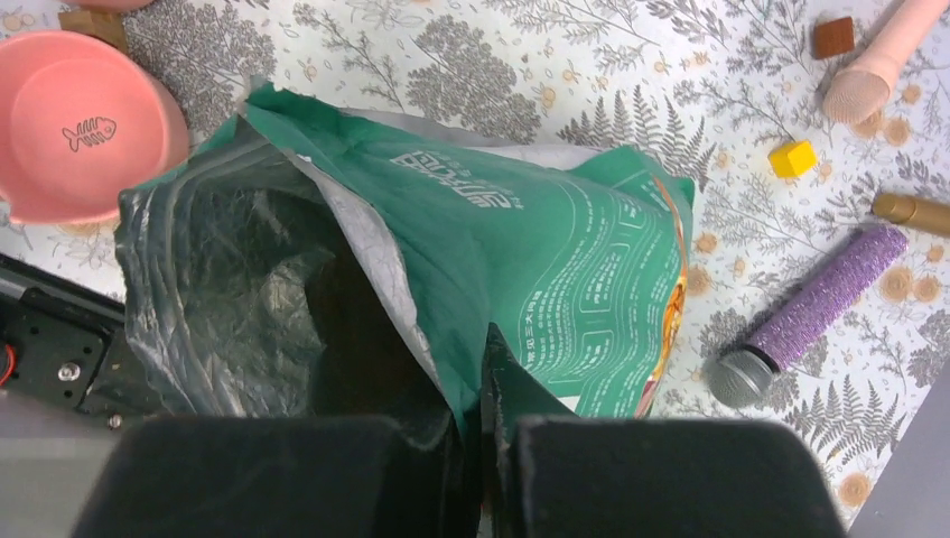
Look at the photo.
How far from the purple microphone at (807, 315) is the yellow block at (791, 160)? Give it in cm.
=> roughly 15.1 cm
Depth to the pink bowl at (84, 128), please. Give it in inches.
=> roughly 13.9 in
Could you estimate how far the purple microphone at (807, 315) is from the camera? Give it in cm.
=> roughly 47.0 cm
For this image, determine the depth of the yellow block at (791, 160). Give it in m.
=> roughly 0.452 m
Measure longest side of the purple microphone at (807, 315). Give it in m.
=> roughly 0.250 m
